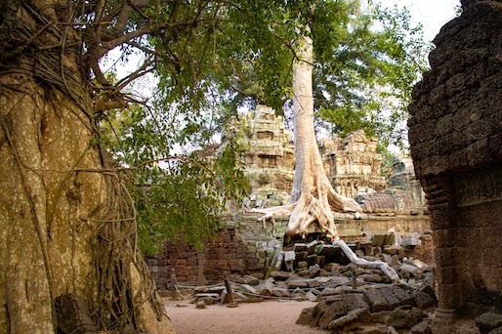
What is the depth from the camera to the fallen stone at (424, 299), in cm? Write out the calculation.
Edge pixels: (414, 300), (435, 300)
True span parallel to the image plane ≈ 33.8 cm
Apparent span = 435 - 414 = 21 px
Focal length ≈ 460 px
Distance = focal length × true span / apparent span = 460 × 33.8 / 21 = 740.4 cm
